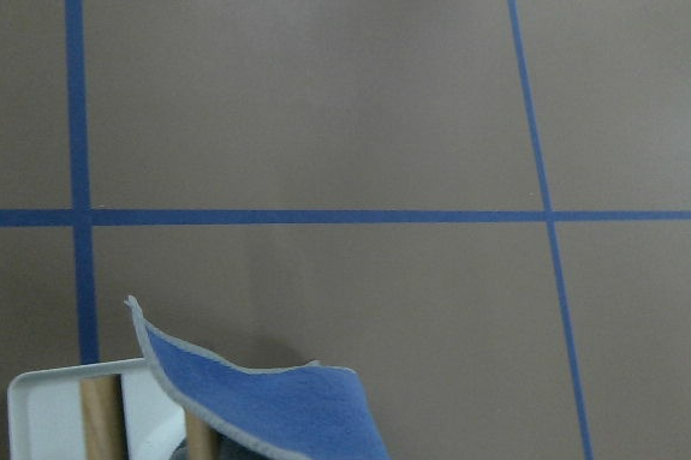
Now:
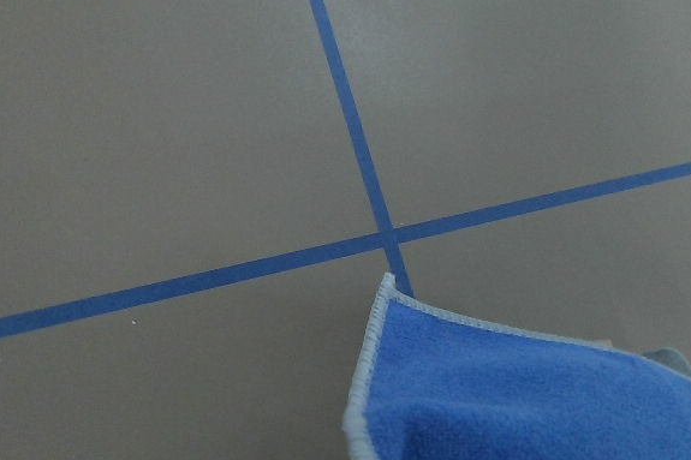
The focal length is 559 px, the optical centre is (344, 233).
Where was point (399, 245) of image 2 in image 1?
[92, 227]
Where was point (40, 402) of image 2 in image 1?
out of view
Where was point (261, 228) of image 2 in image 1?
out of view
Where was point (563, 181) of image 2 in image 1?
[301, 201]
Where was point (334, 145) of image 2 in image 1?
[47, 110]
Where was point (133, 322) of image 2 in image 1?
out of view
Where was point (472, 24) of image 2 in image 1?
[249, 27]
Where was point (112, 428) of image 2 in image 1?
out of view
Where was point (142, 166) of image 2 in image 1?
out of view
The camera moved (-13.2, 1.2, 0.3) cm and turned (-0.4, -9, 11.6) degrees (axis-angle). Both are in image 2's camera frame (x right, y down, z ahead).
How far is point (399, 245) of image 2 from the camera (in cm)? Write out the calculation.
Match in image 1: (92, 227)
Lens distortion: small
With the camera's turn undone = (92, 227) rotated by (0.4, 9, -11.6) degrees = (194, 263)
Disparity in x = 194 - 399 = -205 px
Pixels from centre = 194 - 344 = -150 px
Depth = (focal length * move right - pixels from centre * move ahead) / disparity = (559 * (-13.2) - (-150) * 0.3) / (-205) = (-7378.8 - (-45)) / (-205) = -7333.8 / (-205) = 35.8 cm
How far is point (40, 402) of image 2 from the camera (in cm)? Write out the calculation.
Match in image 1: out of view, so can't triangulate
Depth by eye ≈ 28.0 cm
